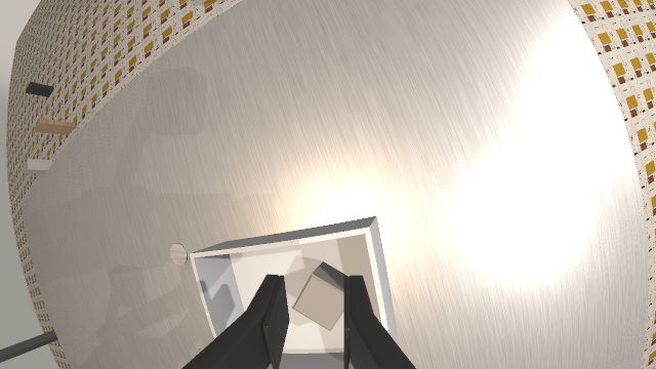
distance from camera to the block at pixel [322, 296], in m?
0.184 meters
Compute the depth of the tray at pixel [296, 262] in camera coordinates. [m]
0.222 meters
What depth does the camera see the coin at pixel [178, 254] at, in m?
0.253 meters
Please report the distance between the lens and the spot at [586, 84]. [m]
0.161 meters
